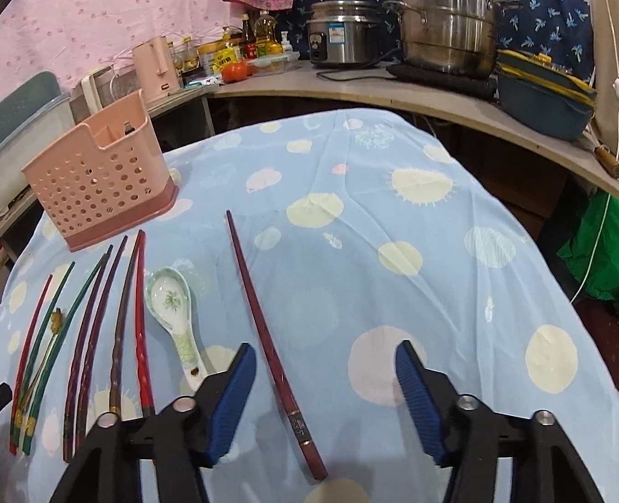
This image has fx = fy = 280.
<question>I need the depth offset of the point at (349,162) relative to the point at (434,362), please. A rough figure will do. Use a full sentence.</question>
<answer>How much farther the point at (349,162) is than the point at (434,362) from the camera: 164 mm.</answer>
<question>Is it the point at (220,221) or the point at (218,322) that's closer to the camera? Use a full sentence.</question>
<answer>Between the point at (220,221) and the point at (218,322), the one that comes first in depth is the point at (218,322).</answer>
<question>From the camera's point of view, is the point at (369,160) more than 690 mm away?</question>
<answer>no</answer>
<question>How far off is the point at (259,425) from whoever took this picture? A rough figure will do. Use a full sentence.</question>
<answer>The distance from the camera to the point at (259,425) is 131 mm.</answer>
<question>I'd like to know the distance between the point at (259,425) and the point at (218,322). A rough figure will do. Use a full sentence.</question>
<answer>Measured in 3D, the distance from the point at (259,425) to the point at (218,322) is 78 mm.</answer>
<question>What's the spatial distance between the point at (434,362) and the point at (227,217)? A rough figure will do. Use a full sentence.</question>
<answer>The distance from the point at (434,362) to the point at (227,217) is 221 mm.</answer>
